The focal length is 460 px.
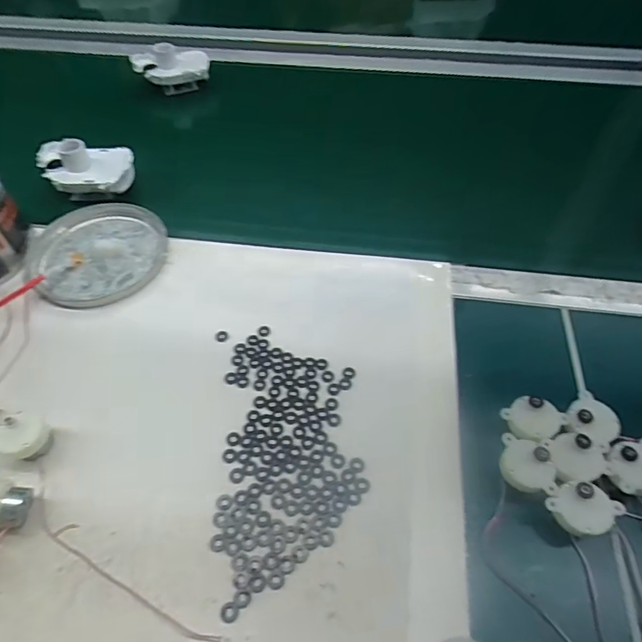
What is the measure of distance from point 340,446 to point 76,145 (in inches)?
16.46

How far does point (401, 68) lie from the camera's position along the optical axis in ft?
2.374

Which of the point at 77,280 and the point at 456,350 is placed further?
the point at 77,280

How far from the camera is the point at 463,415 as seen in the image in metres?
0.345

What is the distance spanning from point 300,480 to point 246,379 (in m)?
0.093

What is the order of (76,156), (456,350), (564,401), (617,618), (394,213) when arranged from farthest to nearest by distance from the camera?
(394,213) → (76,156) → (456,350) → (564,401) → (617,618)

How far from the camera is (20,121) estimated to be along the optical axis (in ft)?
2.841

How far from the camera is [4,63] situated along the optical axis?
31.60 inches

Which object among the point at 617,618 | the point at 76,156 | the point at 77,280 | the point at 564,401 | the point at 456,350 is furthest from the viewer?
the point at 76,156

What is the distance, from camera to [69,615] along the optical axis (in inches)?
10.68

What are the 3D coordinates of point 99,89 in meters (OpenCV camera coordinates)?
(-0.396, -0.414, 0.819)

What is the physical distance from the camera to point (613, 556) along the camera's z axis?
290 mm

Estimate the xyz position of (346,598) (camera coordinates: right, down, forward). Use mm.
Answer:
(15, 169, 278)

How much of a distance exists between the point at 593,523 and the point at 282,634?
19.9 centimetres

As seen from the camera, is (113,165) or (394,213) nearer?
(113,165)

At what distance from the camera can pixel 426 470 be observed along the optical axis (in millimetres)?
324

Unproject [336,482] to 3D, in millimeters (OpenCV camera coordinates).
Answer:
(11, 113, 320)

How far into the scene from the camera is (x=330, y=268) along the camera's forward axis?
44.7 centimetres

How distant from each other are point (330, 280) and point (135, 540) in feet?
0.863

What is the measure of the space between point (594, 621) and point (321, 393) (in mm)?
220

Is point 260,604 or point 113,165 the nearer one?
point 260,604

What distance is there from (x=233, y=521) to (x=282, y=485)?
0.040 metres

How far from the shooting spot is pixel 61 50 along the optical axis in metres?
0.776
